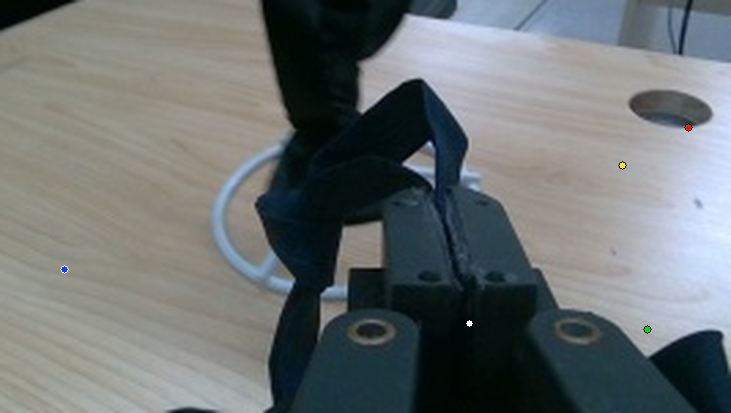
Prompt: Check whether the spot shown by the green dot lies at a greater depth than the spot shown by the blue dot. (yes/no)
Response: no

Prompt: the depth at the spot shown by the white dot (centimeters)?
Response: roughly 8.0 centimeters

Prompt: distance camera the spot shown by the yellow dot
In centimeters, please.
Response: roughly 32.3 centimeters

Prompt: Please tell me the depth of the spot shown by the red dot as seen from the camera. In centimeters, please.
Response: roughly 35.0 centimeters

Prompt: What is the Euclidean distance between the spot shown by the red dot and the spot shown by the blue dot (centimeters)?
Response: roughly 35.2 centimeters

